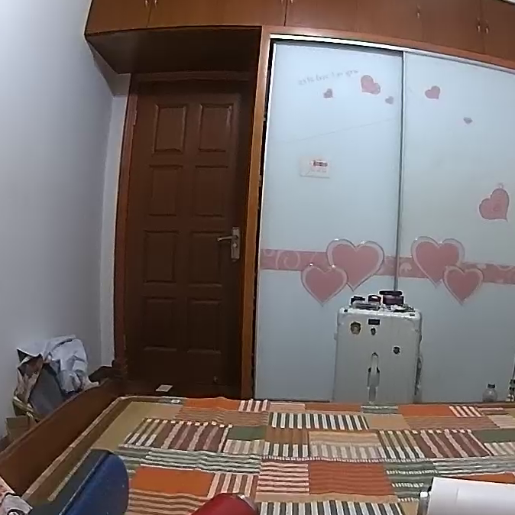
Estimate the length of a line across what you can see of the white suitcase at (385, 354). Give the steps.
True size ≈ 35.9 cm
Endpoints: (336, 353), (419, 356)
Apparent size = √((419 - 336)² + (356 - 353)²) = 83 px
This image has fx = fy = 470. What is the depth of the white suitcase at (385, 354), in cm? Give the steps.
Depth = focal length × true size / apparent size = 470 × 35.9 / 83 = 203.3 cm
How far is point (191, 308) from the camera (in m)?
2.891
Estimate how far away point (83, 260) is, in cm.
251.8
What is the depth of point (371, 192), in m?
2.318
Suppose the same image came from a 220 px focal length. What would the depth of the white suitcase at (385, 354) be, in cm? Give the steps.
Depth = focal length × true size / apparent size = 220 × 35.9 / 83 = 95.2 cm
